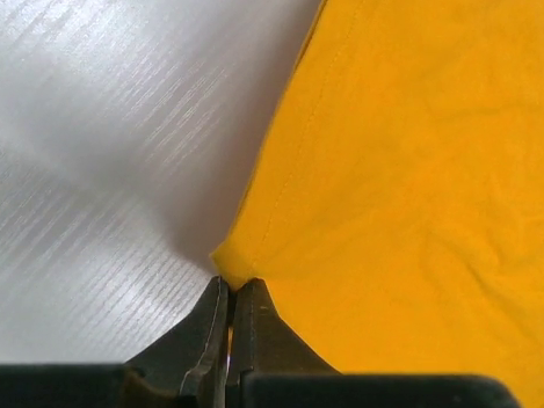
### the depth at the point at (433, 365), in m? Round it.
0.27 m

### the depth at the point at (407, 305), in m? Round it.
0.25 m

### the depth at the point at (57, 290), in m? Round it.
0.17 m

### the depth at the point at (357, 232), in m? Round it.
0.22 m

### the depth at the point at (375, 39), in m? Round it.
0.20 m

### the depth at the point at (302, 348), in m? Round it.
0.09 m

